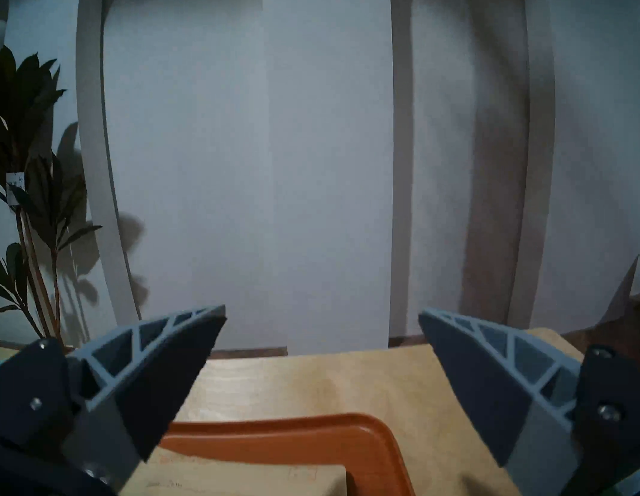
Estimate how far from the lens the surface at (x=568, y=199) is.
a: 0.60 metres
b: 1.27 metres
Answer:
b: 1.27 metres
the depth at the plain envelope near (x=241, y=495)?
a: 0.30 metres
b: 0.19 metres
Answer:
b: 0.19 metres
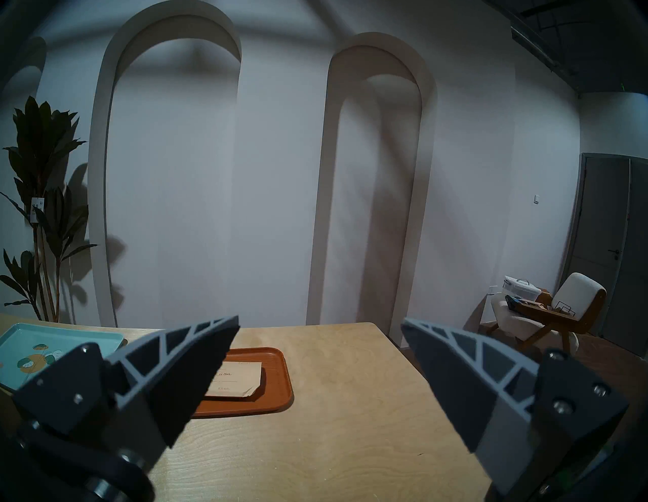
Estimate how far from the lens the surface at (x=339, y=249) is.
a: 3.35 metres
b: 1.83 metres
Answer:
b: 1.83 metres
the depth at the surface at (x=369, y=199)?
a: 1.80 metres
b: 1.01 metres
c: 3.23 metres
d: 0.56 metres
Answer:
a: 1.80 metres
